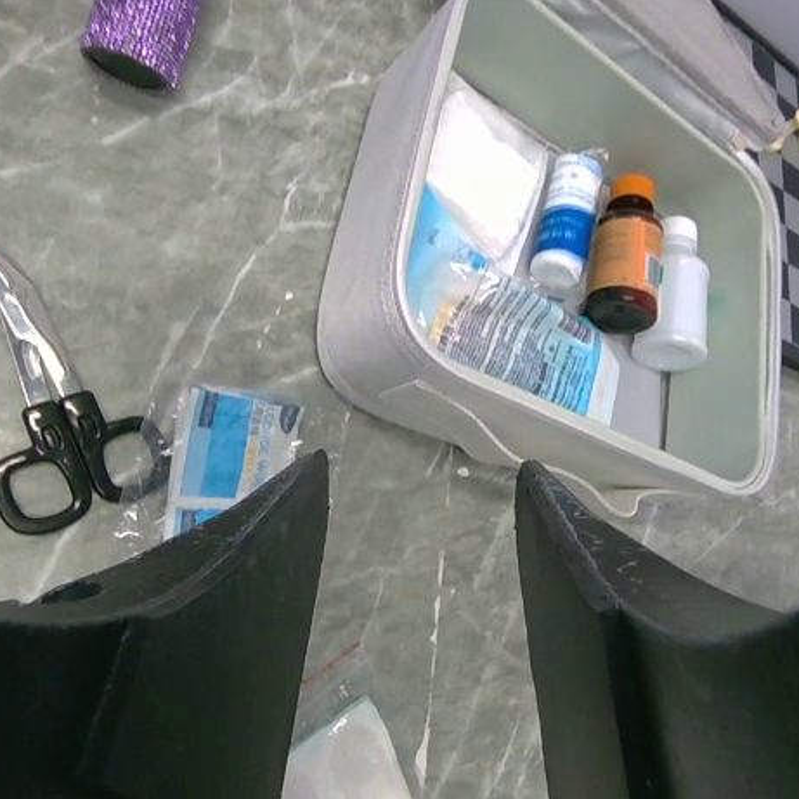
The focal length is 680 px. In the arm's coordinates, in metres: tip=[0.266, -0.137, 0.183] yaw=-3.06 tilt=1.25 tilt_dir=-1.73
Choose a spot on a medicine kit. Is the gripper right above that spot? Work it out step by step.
Medicine kit: at (621, 64)
Going straight down, the gripper lands at: (199, 527)
Error right in the picture ~ 0.178 m
Error up in the picture ~ 0.264 m
Picture right, in the arm's axes = (cos(yaw), sin(yaw)) = (cos(-3.06), sin(-3.06)) = (-0.997, -0.082)
Picture up, in the arm's axes = (-sin(yaw), cos(yaw)) = (0.082, -0.997)
Move = error right * picture right + error up * picture up = 0.178 * (-0.997, -0.082) + 0.264 * (0.082, -0.997) = (-0.156, -0.278) m
Goal = tip + move = (0.266, -0.137) + (-0.156, -0.278) = (0.110, -0.415) m
Distance to move = sqrt((-0.156)**2 + (-0.278)**2) = 0.319 m
Lined up (within 0.02 m)? 0.319 >= 0.02, so no
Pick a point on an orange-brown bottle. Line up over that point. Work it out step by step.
Orange-brown bottle: at (626, 264)
Going straight down, the gripper lands at: (199, 527)
Error right in the picture ~ 0.213 m
Error up in the picture ~ 0.163 m
Picture right, in the arm's axes = (cos(yaw), sin(yaw)) = (cos(-3.06), sin(-3.06)) = (-0.997, -0.082)
Picture up, in the arm's axes = (-sin(yaw), cos(yaw)) = (0.082, -0.997)
Move = error right * picture right + error up * picture up = 0.213 * (-0.997, -0.082) + 0.163 * (0.082, -0.997) = (-0.199, -0.180) m
Goal = tip + move = (0.266, -0.137) + (-0.199, -0.180) = (0.067, -0.317) m
Distance to move = sqrt((-0.199)**2 + (-0.180)**2) = 0.268 m
Lined up before the move (within 0.02 m)? 0.268 >= 0.02, so no
